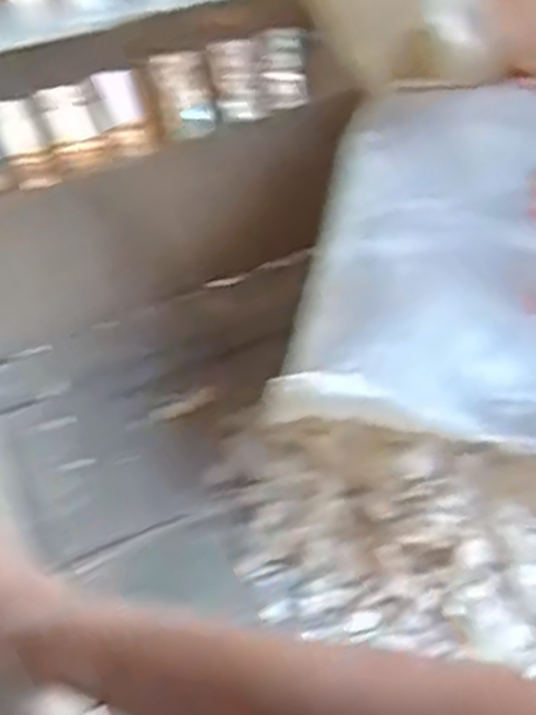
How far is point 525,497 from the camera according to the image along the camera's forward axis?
701 millimetres

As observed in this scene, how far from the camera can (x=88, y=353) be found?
982 millimetres

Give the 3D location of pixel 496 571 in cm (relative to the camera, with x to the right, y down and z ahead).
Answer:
(16.6, 15.5, 68.1)

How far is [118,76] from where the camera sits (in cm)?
98.9

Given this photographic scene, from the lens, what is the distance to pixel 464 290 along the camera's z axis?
707 mm

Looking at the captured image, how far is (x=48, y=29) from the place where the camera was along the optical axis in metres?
0.892

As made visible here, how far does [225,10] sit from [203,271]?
258 mm

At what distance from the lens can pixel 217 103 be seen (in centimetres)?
102.7

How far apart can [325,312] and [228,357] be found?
135mm

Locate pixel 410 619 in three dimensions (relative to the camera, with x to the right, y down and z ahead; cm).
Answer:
(10.2, 18.6, 67.7)

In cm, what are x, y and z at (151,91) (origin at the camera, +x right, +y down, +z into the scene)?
(-11.4, -26.8, 101.2)

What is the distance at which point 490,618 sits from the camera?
66.4 centimetres

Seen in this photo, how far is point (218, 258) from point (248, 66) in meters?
0.197

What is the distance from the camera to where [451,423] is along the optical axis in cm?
69.3

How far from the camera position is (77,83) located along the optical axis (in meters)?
0.975

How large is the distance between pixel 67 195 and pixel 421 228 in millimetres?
405

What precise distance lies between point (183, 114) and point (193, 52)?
0.065 metres
